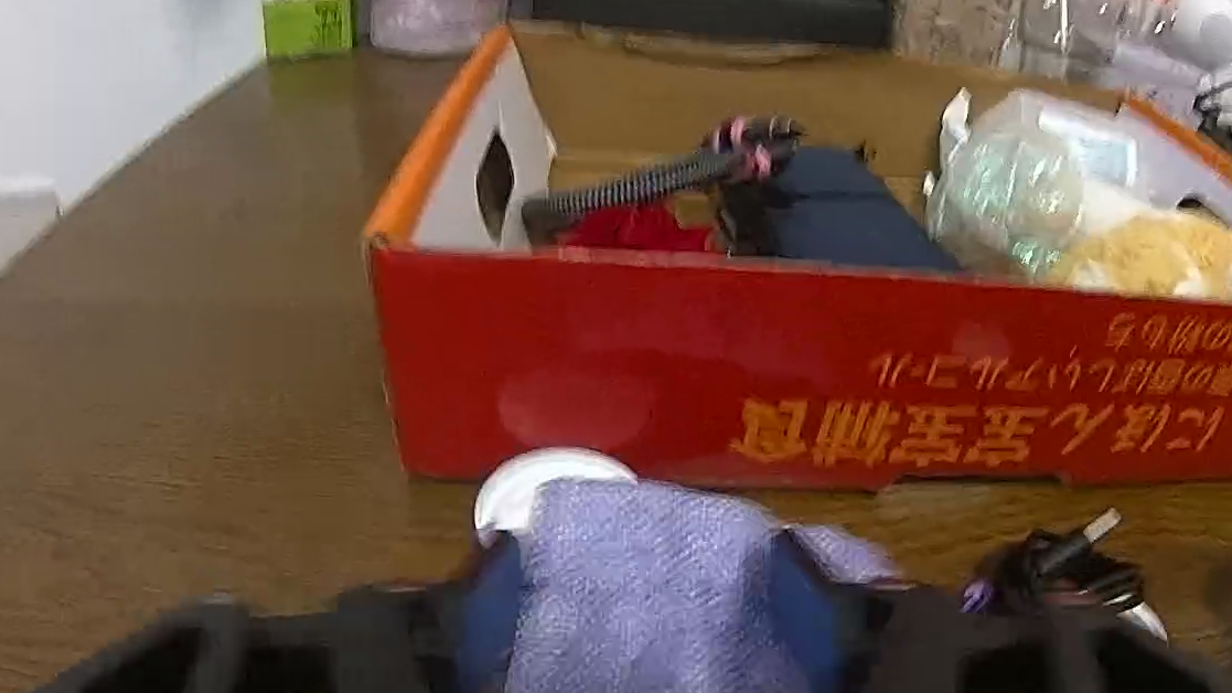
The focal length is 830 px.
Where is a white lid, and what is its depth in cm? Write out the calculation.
Pixel: (504, 500)
Edge pixels: (474, 513), (606, 455)
Size in the image = √((606 − 474)² + (513 − 455)²) = 144 px
Actual size ≈ 3.6 cm
Distance from the camera = focal length × actual size ÷ size in the image = 830 × 3.6 ÷ 144 = 20.8 cm
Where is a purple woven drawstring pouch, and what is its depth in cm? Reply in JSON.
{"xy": [652, 664], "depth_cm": 13.5}
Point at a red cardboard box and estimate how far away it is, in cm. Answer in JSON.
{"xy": [683, 365], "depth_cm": 19.1}
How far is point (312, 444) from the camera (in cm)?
22.8
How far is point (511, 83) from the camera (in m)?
0.341
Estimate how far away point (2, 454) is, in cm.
20.7
